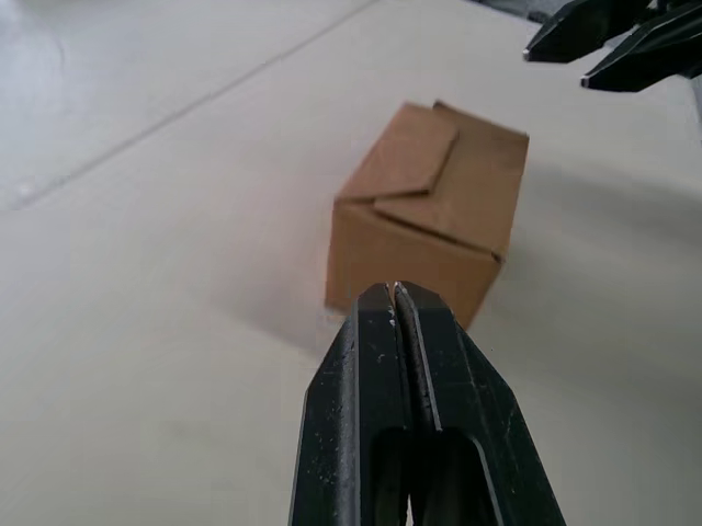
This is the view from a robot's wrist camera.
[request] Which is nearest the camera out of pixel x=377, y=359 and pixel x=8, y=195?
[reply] pixel x=377, y=359
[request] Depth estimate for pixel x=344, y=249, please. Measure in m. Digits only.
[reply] 0.179
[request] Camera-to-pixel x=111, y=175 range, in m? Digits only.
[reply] 0.253
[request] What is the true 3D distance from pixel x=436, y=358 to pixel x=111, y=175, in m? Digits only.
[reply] 0.252
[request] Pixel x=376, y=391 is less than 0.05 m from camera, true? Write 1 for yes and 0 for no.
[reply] 0
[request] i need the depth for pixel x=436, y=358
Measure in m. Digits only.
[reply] 0.064
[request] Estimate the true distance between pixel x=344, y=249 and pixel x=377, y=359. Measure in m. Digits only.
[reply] 0.116
